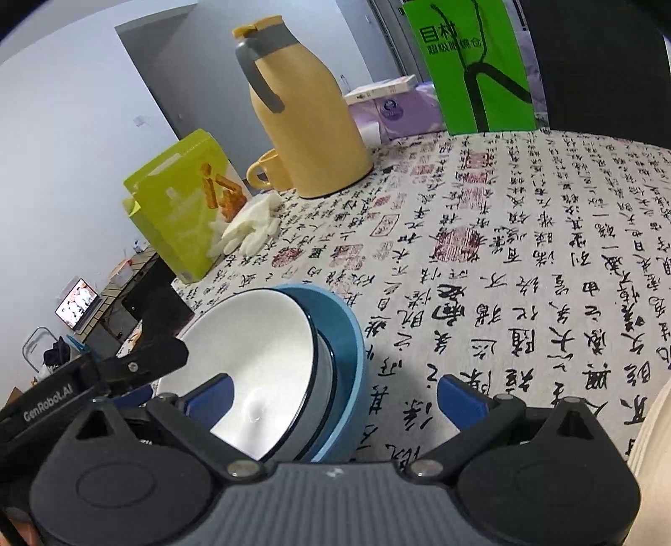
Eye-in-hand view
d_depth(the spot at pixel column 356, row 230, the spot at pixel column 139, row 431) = 30.9 cm
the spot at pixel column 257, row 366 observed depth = 20.4 cm
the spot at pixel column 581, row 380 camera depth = 15.2 cm
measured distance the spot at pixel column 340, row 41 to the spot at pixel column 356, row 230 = 280.9 cm
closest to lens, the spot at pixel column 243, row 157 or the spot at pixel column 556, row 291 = the spot at pixel column 556, row 291
